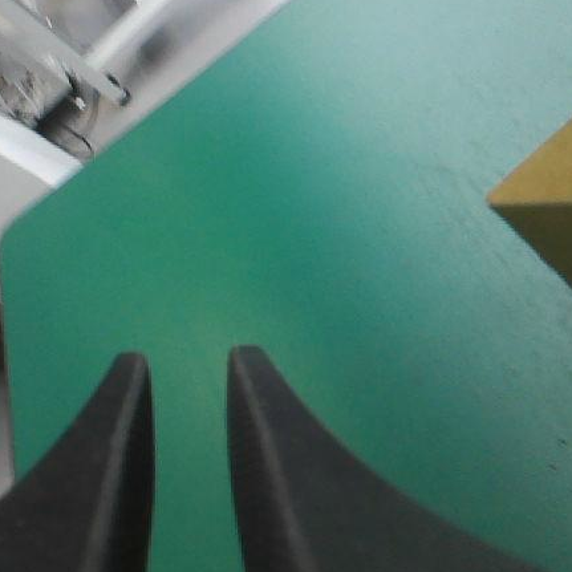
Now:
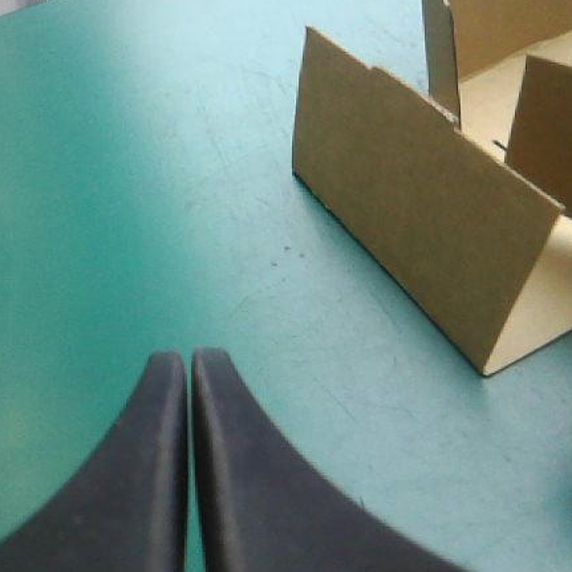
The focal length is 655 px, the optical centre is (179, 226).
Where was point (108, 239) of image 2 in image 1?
hidden
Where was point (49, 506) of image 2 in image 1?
on the gripper
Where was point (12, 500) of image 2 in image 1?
out of view
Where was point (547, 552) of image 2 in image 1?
out of view
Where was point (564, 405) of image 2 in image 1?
out of view
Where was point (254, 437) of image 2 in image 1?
on the gripper
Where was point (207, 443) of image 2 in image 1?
on the gripper
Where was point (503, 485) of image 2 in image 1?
out of view
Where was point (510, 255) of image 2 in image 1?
out of view
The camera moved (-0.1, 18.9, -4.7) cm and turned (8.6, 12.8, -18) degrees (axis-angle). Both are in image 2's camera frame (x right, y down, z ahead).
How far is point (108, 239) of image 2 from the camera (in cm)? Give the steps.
Same point in image 1: hidden, so can't triangulate
Depth ≈ 42.4 cm
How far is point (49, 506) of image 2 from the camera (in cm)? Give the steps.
Same point in image 1: it moves with the camera, so can't triangulate
Depth ≈ 7.2 cm
